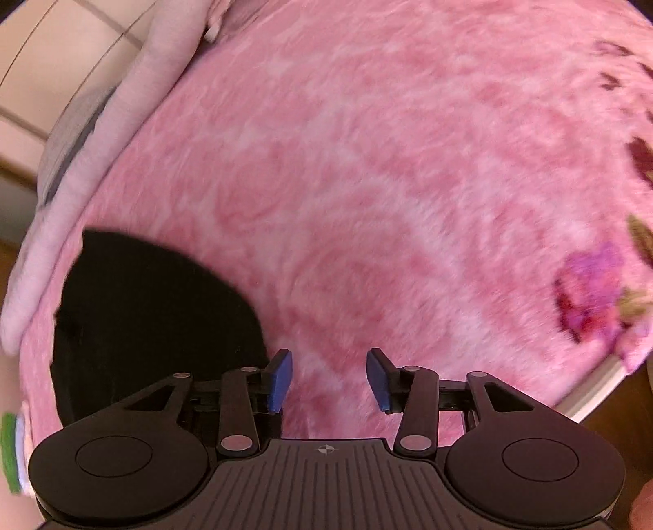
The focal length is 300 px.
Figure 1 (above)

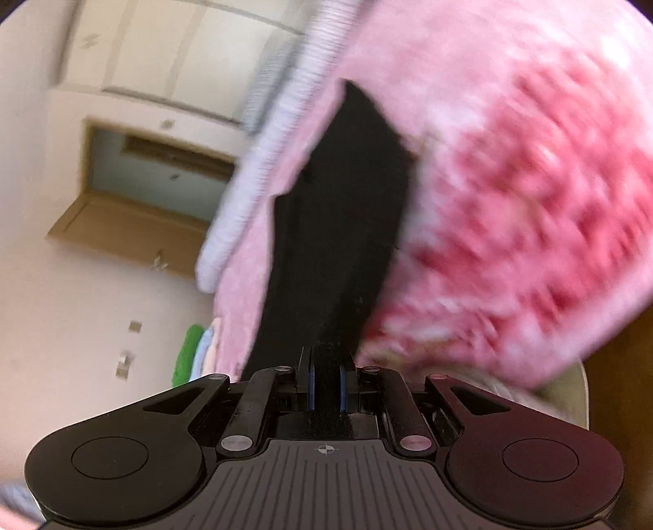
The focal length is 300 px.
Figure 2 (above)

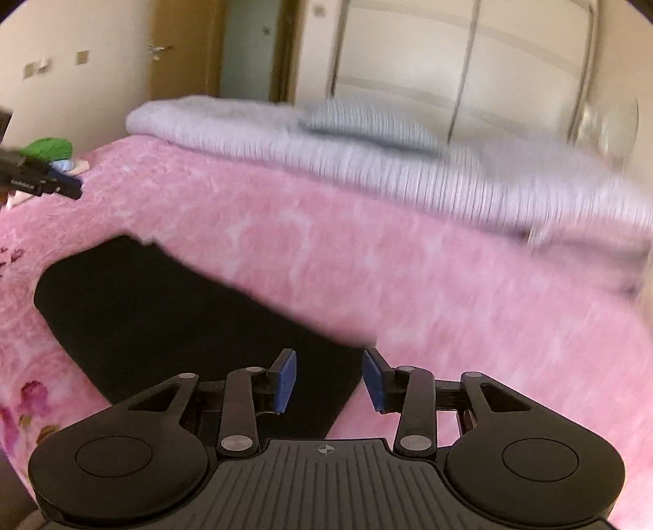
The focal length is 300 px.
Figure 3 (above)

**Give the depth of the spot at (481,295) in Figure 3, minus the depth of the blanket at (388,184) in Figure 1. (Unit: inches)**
9.5 in

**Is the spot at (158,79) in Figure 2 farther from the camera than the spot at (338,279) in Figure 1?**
yes

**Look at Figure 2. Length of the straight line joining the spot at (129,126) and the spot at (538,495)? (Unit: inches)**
99.2 in

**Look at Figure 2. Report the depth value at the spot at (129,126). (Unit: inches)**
66.6 in

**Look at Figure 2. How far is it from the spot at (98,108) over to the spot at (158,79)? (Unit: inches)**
21.5 in

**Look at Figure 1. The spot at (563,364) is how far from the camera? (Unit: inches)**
5.0 in

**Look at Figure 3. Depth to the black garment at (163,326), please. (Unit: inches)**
11.7 in

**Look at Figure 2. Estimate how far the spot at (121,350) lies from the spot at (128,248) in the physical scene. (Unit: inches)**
28.0 in

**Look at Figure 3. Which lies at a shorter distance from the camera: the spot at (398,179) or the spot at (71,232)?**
the spot at (71,232)

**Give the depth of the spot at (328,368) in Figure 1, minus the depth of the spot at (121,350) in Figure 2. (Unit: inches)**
-56.7 in

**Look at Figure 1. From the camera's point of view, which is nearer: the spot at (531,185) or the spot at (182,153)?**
the spot at (531,185)

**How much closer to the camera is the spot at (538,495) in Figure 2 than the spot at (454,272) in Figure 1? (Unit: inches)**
5.4 in

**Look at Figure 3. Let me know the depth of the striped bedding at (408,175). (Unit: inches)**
25.8 in

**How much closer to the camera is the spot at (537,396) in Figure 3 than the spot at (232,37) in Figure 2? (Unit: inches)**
43.1 in

